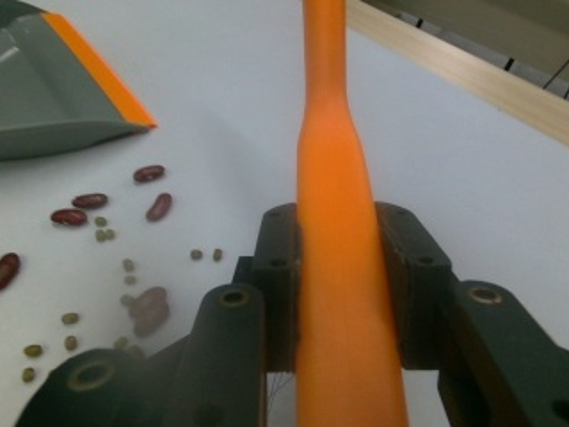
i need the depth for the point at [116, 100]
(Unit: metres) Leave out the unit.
0.244
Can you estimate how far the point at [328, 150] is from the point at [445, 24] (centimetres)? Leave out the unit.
145.0
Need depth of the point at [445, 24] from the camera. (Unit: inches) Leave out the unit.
50.4
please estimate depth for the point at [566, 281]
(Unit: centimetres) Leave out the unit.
17.5
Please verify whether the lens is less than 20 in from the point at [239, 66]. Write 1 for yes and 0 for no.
1
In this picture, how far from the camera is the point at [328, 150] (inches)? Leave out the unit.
3.5
